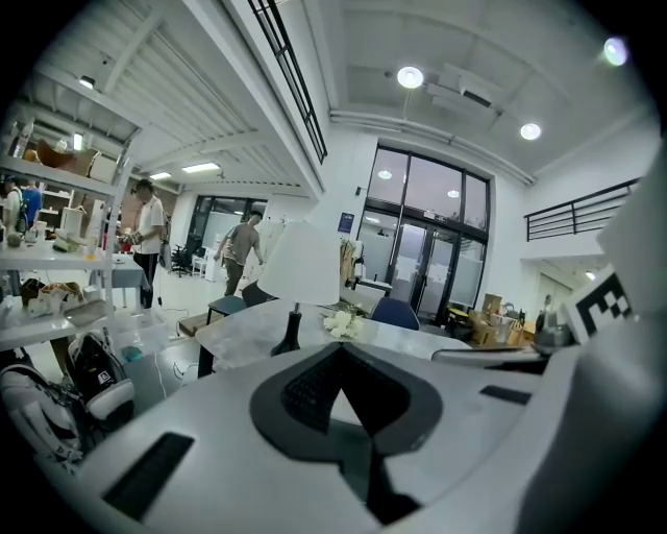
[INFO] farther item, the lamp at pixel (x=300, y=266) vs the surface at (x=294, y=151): surface at (x=294, y=151)
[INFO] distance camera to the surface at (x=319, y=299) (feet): 1.1
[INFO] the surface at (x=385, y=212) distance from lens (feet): 12.0
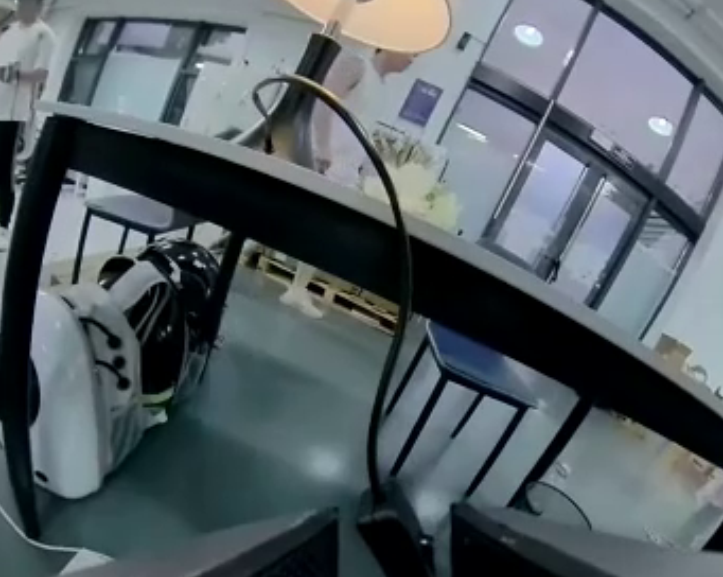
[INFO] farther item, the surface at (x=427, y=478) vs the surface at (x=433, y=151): surface at (x=433, y=151)
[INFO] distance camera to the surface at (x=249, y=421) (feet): 3.1
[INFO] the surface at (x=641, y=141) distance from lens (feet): 9.8
